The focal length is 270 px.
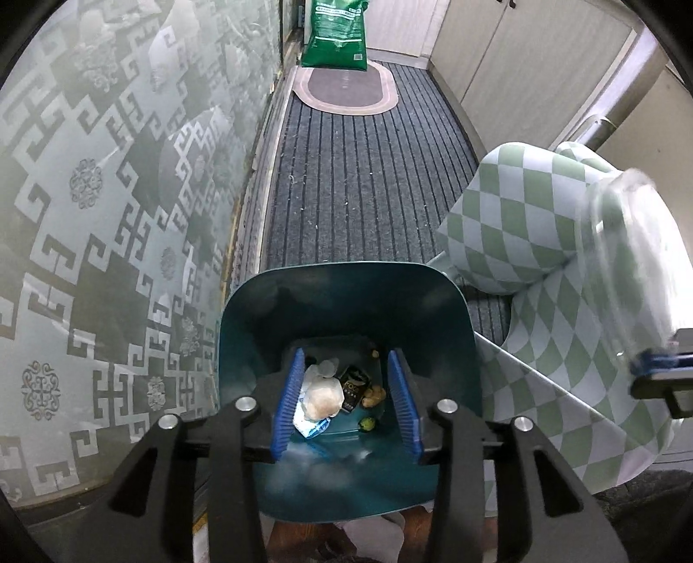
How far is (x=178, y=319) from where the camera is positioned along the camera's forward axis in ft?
0.705

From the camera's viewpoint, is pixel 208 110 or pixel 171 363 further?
pixel 208 110

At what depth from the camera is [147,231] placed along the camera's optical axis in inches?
6.22

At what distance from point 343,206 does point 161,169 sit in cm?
45.5

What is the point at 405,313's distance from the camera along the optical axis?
1.038 feet

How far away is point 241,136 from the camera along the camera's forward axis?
364 mm

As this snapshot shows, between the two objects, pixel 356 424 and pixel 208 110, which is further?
pixel 356 424

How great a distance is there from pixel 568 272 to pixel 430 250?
16.89 inches

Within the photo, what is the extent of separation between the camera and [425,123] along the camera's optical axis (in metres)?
0.738

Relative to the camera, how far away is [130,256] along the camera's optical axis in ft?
0.452

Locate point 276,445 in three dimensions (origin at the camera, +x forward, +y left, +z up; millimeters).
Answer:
(66, 20, -46)

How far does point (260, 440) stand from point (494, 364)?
20.8 centimetres

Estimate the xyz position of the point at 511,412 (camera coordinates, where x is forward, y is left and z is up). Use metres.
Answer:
(0.183, -0.148, -0.111)

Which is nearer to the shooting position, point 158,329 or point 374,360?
point 158,329

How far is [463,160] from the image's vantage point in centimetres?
70.0

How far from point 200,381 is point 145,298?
0.447 ft

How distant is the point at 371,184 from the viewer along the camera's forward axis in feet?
2.019

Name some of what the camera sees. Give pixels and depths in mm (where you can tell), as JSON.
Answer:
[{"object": "blue-white wrapper", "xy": [310, 426], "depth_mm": 406}, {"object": "teal bin", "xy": [346, 282], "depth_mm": 254}, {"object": "oval mat", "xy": [346, 87], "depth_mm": 760}, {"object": "frosted patterned glass door", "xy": [108, 173]}, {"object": "black packet", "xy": [353, 385], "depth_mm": 433}, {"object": "lid", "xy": [627, 259]}]
